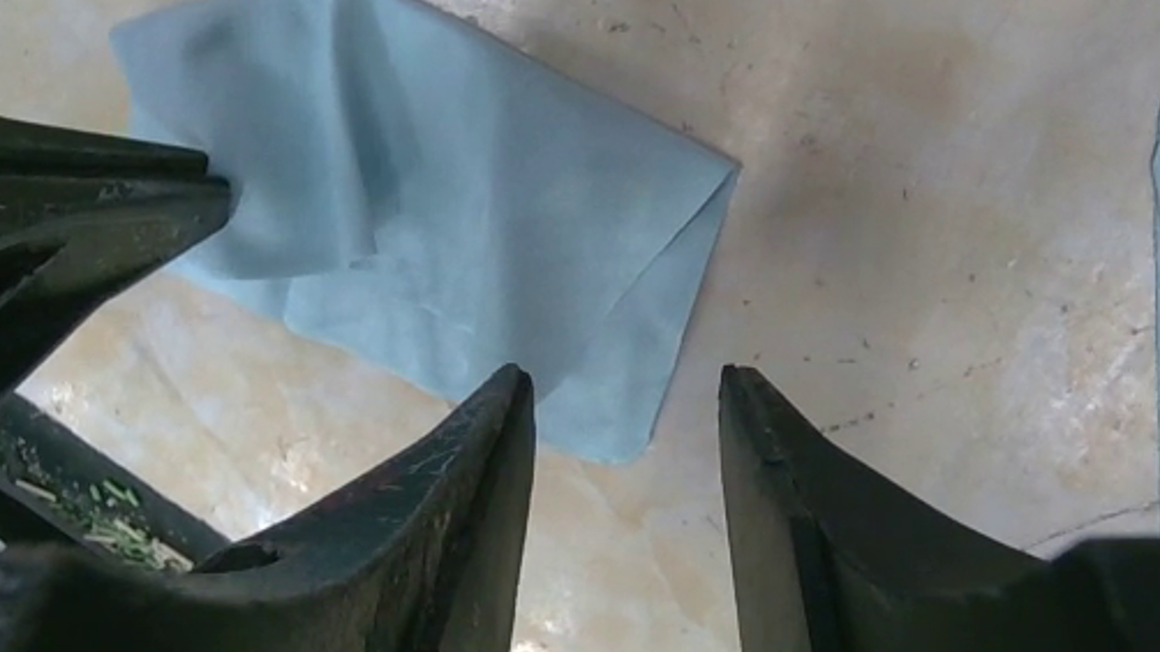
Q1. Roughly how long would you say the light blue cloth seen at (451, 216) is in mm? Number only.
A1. 131

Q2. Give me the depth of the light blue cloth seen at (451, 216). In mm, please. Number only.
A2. 185

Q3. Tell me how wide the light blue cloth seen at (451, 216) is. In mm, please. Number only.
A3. 76

